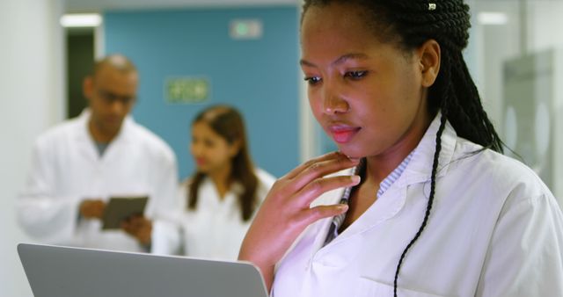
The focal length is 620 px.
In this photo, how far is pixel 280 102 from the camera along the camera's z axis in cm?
425

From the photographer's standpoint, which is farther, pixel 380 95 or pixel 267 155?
pixel 267 155

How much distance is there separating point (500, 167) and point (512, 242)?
0.39 feet

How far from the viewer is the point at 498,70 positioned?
8.11 feet

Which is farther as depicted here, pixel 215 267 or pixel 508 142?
pixel 508 142

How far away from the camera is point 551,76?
2352 millimetres

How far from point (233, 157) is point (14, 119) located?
1.04 metres

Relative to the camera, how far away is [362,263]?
0.91m

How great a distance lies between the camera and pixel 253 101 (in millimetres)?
4273

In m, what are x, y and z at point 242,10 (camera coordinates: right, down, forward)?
(-0.27, -0.96, 4.28)

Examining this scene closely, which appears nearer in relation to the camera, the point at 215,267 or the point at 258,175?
the point at 215,267

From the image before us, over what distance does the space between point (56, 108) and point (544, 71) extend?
8.10 ft

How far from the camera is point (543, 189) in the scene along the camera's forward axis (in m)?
0.81

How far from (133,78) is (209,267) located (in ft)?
6.61

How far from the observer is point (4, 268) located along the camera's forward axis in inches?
105

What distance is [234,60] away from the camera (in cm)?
429

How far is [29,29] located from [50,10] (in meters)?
0.30

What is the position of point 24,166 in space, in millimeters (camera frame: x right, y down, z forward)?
(-1229, 86, 2963)

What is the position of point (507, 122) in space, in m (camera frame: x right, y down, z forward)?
(0.89, -0.10, 2.44)

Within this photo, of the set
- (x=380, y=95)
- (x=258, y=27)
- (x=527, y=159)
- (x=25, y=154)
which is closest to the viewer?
(x=380, y=95)

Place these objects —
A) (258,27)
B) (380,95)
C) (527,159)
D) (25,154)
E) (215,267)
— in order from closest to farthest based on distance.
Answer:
1. (215,267)
2. (380,95)
3. (527,159)
4. (25,154)
5. (258,27)

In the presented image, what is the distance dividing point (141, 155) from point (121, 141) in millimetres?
103

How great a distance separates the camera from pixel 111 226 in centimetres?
227
